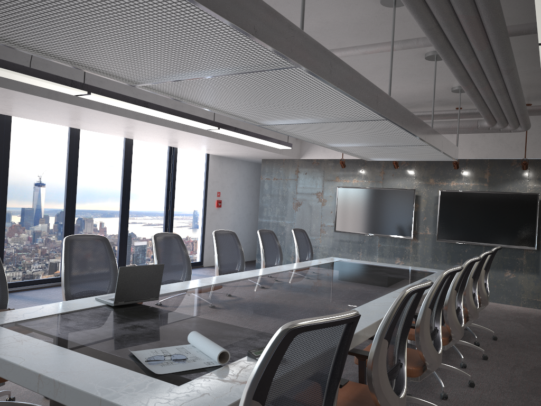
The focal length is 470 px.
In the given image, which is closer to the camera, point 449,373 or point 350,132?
point 449,373

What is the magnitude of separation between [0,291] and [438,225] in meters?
7.39

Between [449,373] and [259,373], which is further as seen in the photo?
[449,373]

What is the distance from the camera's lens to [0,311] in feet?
9.93

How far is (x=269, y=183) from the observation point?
1076cm

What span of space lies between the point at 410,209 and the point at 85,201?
19.4 ft

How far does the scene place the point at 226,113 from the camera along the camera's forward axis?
425 cm

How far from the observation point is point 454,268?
314 centimetres

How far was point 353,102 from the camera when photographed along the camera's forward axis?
11.6 ft

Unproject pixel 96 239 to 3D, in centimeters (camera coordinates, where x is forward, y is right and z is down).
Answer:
(403, -149, 32)

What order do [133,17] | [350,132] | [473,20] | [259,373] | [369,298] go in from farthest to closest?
1. [350,132]
2. [369,298]
3. [473,20]
4. [133,17]
5. [259,373]

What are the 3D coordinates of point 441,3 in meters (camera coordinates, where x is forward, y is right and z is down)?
(2.88, 1.05, -1.23)

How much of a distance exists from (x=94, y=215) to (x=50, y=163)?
47.0 inches

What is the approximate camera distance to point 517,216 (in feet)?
26.3

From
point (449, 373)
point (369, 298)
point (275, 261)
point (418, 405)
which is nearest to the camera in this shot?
point (418, 405)

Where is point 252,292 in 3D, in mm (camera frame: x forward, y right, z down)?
(4026, -157, 770)

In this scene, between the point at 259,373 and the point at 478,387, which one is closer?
the point at 259,373

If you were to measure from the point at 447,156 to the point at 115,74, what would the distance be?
4.84m

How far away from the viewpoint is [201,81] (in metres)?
3.17

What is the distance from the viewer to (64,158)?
7586mm

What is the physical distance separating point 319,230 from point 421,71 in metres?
4.66

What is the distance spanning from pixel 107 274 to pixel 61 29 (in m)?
2.26

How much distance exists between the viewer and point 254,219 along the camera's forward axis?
1231 centimetres
